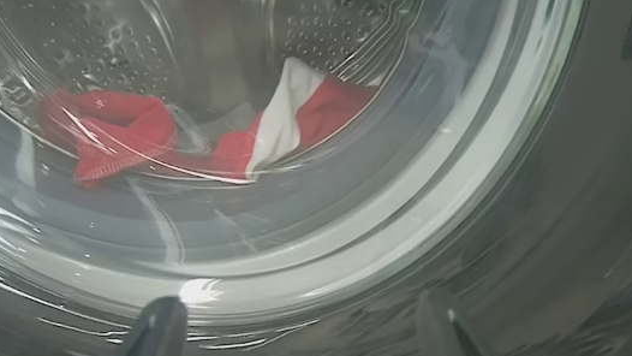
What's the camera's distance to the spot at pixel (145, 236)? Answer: 13.3 in
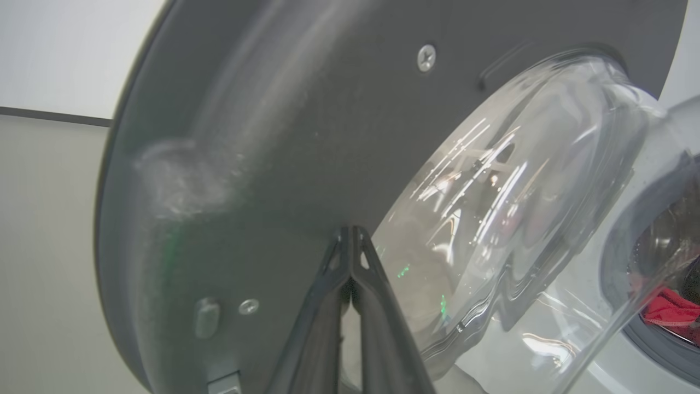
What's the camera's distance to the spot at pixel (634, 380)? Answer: 15.2 in
